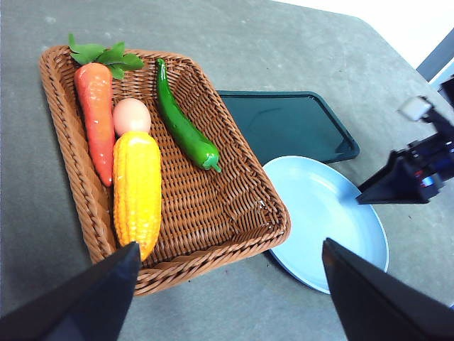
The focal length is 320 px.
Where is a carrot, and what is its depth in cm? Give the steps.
Location: (96, 117)
Endpoints: (90, 63), (112, 176)
Apparent size = √((112 − 90)² + (176 − 63)²) = 115 px
True size ≈ 13.0 cm
Distance from the camera = focal length × true size ÷ apparent size = 320 × 13.0 ÷ 115 = 36.2 cm
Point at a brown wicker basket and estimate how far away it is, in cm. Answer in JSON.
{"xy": [234, 212], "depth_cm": 37.7}
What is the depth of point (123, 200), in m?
0.296
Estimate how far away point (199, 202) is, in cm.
37.6
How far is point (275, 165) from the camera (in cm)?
44.6
